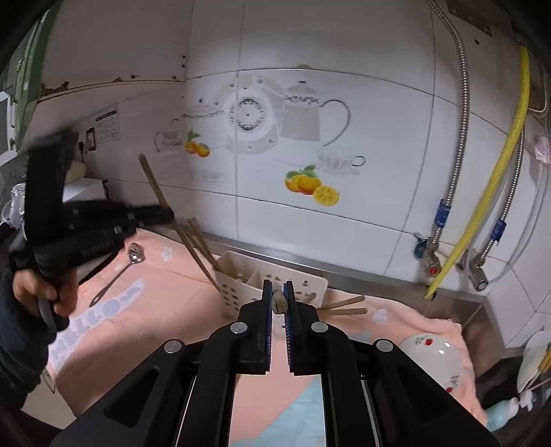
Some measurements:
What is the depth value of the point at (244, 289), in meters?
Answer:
0.337 m.
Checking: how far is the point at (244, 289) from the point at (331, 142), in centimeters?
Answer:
27.6 cm.
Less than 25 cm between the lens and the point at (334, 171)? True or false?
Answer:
False.
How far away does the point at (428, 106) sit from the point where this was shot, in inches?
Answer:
8.5 in.
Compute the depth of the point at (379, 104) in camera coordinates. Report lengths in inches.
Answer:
9.8 in.
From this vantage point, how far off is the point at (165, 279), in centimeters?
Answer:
50.2 cm.
